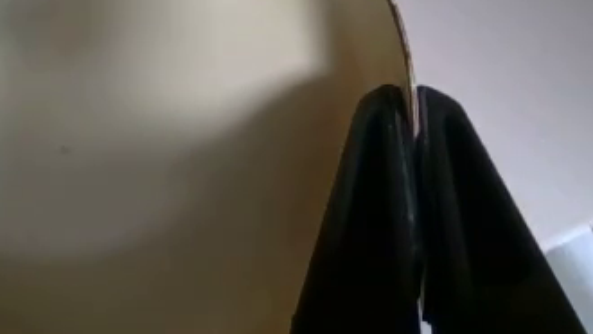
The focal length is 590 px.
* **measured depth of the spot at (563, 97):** 18.3 cm.
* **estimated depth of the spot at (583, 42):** 18.4 cm.
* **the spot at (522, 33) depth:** 18.6 cm.
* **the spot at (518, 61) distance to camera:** 18.5 cm.
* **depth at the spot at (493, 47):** 18.7 cm.
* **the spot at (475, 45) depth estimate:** 18.7 cm.
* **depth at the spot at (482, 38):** 18.7 cm.
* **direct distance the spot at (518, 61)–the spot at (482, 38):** 1.4 cm.
